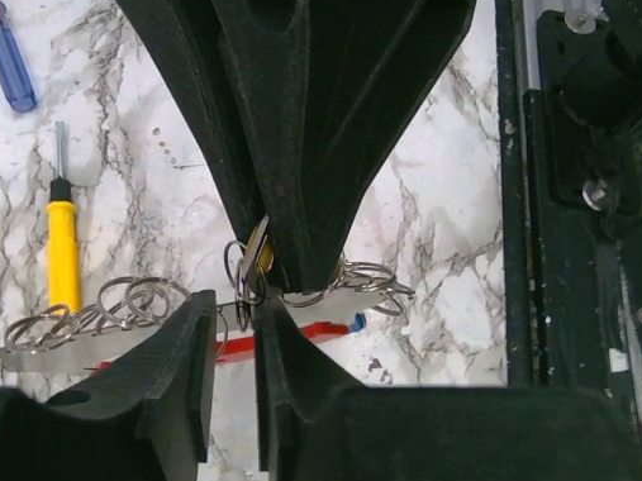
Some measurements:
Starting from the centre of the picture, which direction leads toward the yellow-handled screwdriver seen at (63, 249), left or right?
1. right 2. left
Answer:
2. left
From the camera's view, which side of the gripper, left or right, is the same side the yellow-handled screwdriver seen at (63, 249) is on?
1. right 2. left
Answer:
2. left
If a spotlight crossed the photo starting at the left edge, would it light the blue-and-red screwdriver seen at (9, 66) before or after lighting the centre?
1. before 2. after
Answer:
1. before
